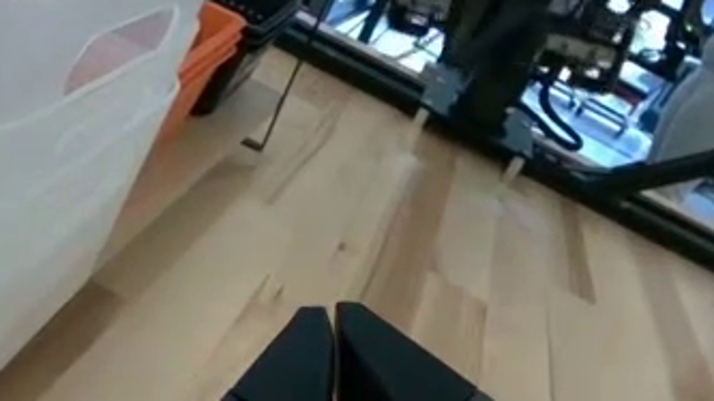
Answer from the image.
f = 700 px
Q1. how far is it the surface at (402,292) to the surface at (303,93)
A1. roughly 11 in

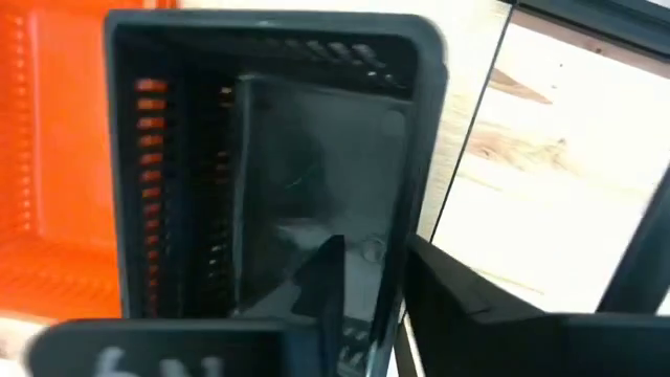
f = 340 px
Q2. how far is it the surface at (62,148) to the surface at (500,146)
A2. roughly 12 in

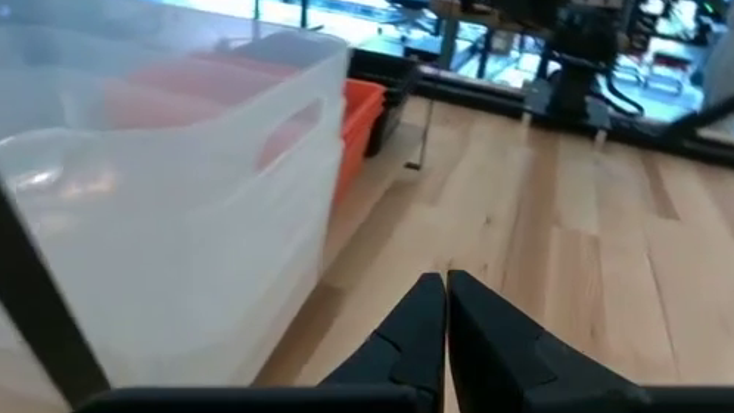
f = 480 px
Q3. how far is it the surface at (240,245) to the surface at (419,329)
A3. roughly 4 in

